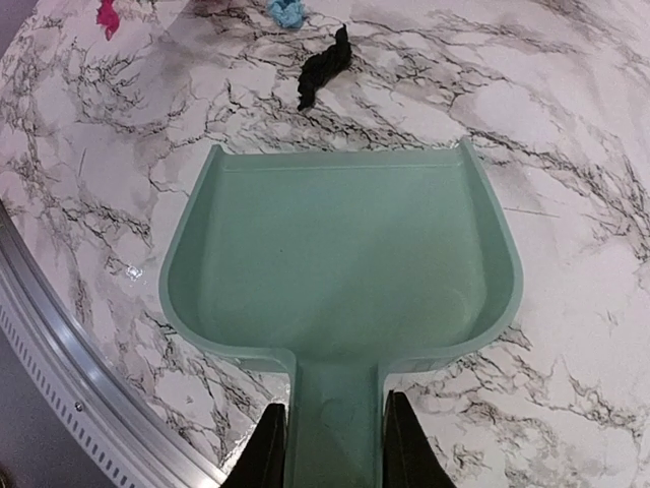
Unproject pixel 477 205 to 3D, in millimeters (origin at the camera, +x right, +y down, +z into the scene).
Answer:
(75, -17, 152)

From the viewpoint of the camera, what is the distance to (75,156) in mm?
285

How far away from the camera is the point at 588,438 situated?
0.170 m

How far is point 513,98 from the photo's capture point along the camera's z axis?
0.665 ft

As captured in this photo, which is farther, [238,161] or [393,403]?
[238,161]

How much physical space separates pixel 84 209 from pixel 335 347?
0.897ft

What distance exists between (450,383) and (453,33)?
24.5 centimetres

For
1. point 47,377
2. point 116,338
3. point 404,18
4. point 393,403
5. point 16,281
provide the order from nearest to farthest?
point 393,403, point 404,18, point 116,338, point 47,377, point 16,281

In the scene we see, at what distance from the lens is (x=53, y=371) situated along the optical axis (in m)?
0.276

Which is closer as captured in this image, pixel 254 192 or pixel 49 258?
pixel 254 192

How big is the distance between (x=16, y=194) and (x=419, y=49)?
451 millimetres

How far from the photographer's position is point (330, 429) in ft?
0.296

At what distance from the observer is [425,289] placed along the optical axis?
141 millimetres

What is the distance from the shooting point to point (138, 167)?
0.263m

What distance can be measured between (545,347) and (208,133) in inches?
11.10

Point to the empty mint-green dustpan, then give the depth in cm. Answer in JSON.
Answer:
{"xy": [339, 255], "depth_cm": 15.3}

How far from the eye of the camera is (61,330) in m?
0.275

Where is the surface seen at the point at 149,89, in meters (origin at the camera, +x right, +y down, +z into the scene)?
(-0.149, -0.135, 0.269)
